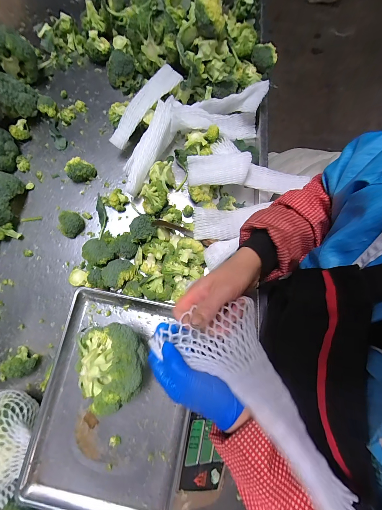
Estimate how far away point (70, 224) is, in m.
0.534
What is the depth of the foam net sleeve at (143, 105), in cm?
56.8
